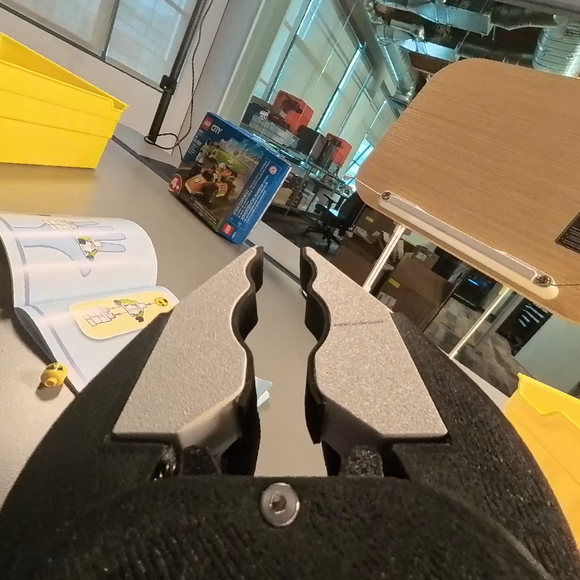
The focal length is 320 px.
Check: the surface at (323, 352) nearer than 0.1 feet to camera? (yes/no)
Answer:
No.
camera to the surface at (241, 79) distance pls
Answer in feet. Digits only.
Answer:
11.0
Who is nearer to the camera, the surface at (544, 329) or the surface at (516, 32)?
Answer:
surface at (516, 32)
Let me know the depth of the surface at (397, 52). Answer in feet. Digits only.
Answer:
14.7
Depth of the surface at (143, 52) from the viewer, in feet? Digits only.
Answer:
9.4
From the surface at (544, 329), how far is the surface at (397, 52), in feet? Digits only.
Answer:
13.6
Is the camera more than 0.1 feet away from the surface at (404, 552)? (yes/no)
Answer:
Yes.
